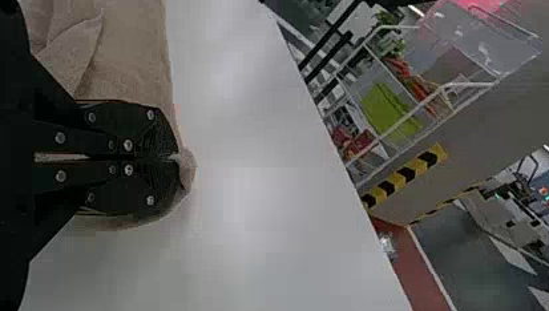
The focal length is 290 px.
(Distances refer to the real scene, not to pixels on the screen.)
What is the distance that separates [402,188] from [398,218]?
1.552 ft

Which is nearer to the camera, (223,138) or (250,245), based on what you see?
(250,245)

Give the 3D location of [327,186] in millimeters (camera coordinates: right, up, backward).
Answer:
(84, -50, -459)

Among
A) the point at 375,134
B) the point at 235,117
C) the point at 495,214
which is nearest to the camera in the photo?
the point at 235,117

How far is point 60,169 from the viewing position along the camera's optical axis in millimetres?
115

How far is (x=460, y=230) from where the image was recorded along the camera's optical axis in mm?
4339

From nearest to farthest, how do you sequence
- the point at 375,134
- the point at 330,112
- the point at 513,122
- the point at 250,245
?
the point at 250,245, the point at 375,134, the point at 513,122, the point at 330,112

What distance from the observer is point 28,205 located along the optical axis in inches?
3.74

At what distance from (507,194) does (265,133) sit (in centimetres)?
1010.1

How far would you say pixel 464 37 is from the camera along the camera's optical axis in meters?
1.71

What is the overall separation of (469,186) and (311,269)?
273.4cm

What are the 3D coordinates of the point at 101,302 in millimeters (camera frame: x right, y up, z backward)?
(-103, -88, -170)

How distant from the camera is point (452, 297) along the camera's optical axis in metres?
2.55

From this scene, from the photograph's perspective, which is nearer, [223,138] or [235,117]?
[223,138]

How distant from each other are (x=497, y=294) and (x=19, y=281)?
4664mm

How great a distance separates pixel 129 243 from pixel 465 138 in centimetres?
234.9

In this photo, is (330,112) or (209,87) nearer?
(209,87)

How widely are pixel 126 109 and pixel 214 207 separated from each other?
0.471ft

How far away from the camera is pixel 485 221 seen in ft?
19.47

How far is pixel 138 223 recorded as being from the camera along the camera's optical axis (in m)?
0.22

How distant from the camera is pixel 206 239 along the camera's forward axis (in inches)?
9.74

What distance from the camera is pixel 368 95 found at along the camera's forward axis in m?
1.82

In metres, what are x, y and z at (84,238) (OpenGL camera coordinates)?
(-0.124, -0.054, -0.186)
